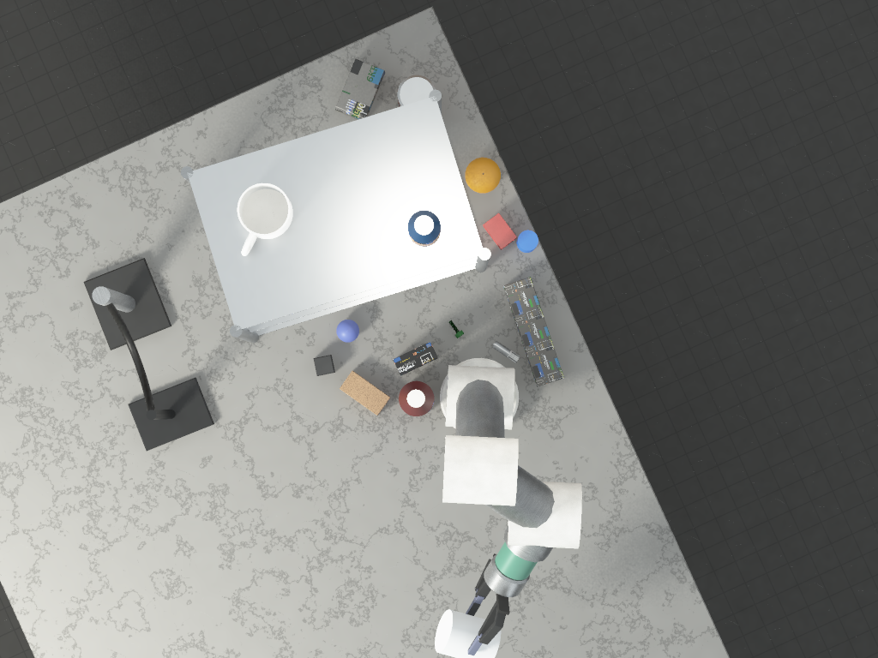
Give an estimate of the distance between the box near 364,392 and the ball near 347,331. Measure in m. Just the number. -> 0.11
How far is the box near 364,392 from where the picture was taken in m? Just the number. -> 4.91
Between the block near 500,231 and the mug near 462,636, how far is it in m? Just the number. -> 0.72
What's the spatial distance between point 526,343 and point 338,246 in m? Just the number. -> 0.51
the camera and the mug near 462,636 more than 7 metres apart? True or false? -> false
